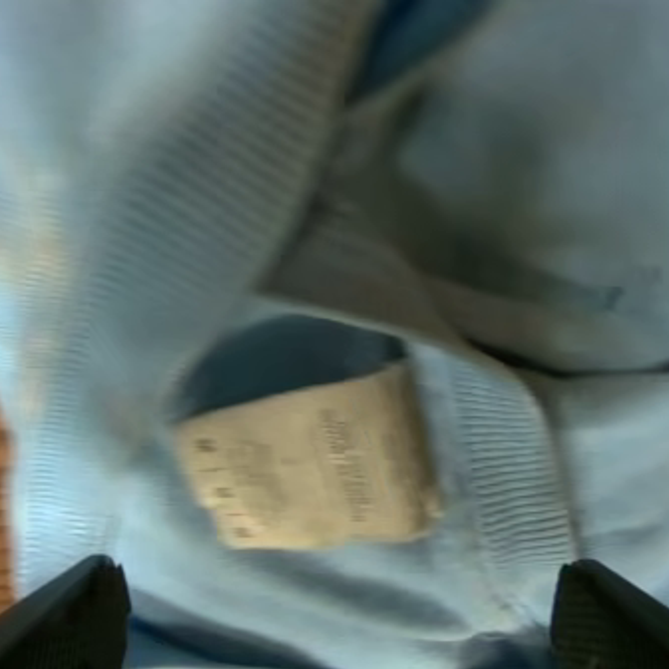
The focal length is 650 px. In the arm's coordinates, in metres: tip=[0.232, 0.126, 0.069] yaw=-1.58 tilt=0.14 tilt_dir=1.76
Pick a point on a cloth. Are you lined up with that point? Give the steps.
Cloth: at (466, 170)
Spot straight below the gripper: (372, 412)
Offset right in the picture ≈ 0.018 m
Offset up in the picture ≈ 0.048 m
Picture right, in the arm's axes = (cos(yaw), sin(yaw)) = (cos(-1.58), sin(-1.58)) = (-0.009, -1.000)
Picture up, in the arm's axes = (-sin(yaw), cos(yaw)) = (1.000, -0.009)
Move = offset right × picture right + offset up × picture up = 0.018 × (-0.009, -1.000) + 0.048 × (1.000, -0.009) = (0.048, -0.018) m
Target = tip + move = (0.232, 0.126) + (0.048, -0.018) = (0.280, 0.108) m
Length of the move = √(0.048² + (-0.018)²) = 0.051 m
Lined up (within 0.02 m)? 0.051 ≥ 0.02, so no
